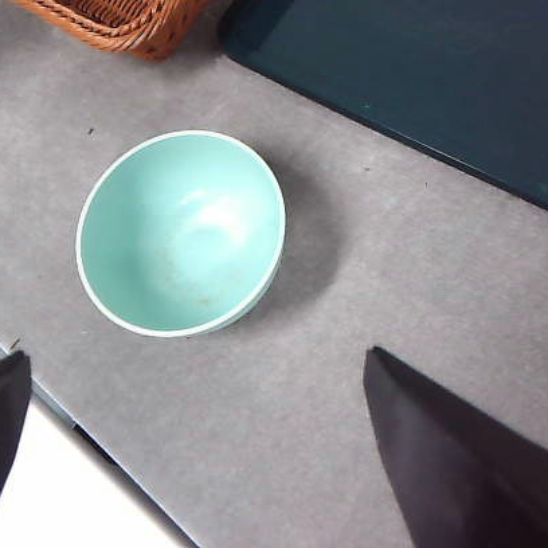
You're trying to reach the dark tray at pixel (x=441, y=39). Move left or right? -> Right
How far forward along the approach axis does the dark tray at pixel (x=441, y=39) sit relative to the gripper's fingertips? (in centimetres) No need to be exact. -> 29cm
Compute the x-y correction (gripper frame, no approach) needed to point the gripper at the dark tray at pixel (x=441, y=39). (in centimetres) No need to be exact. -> 15cm to the right / 4cm up
